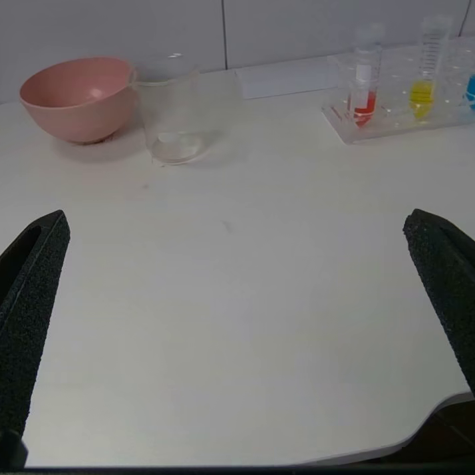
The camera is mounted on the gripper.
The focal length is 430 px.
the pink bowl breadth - 128 millimetres.
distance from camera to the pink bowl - 497 millimetres.
